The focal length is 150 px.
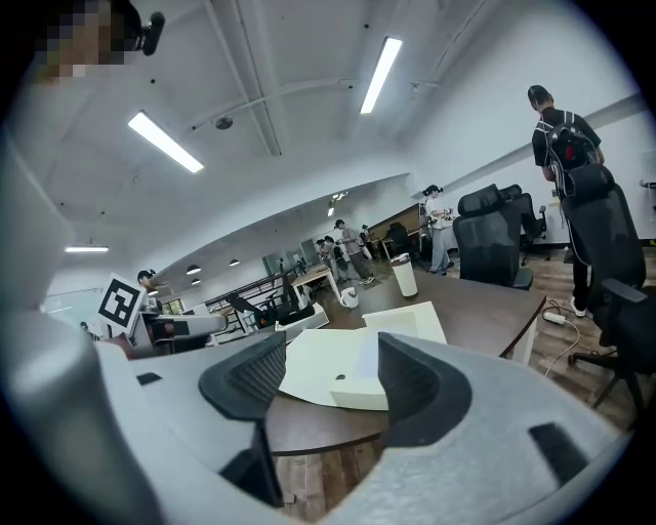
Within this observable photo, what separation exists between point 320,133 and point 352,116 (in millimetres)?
736

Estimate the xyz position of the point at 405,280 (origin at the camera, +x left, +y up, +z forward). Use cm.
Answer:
(-32.5, -9.9, 61.8)

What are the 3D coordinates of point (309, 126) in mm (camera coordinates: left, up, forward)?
(391, 2489, 2407)

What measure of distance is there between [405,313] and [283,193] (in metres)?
3.036

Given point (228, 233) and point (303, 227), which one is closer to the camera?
point (228, 233)

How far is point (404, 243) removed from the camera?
10.914 ft

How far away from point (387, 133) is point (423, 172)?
1.179 m

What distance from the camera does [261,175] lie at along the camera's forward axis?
279.1cm

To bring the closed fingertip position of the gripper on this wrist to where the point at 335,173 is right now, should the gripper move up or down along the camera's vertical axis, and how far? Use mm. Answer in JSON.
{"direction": "up", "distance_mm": 1765}

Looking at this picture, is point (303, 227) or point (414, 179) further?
point (303, 227)

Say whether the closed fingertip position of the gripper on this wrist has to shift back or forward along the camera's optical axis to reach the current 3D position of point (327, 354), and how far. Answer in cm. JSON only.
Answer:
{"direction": "forward", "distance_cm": 35.8}

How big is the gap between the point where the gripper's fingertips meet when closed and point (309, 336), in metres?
0.578

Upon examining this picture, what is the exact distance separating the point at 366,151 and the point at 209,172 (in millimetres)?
3466

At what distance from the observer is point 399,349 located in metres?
0.070

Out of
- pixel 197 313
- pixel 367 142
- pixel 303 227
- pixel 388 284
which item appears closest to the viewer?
pixel 388 284

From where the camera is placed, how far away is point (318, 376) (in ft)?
1.215

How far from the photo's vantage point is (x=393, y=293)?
74.6 cm

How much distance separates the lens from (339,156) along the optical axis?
293.3cm

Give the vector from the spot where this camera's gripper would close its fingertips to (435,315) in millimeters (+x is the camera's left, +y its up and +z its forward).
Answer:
(-295, -105, 252)

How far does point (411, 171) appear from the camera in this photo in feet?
9.836

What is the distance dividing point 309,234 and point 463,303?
15.076 feet

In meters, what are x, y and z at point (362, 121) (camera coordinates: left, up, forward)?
(-0.643, 2.672, 2.420)

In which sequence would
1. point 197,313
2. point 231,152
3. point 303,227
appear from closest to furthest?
point 197,313 → point 231,152 → point 303,227

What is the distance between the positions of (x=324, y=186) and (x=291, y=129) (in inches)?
49.68

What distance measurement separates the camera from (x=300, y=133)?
2.525 meters

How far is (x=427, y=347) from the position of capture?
0.061 m

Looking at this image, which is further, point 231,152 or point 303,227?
point 303,227
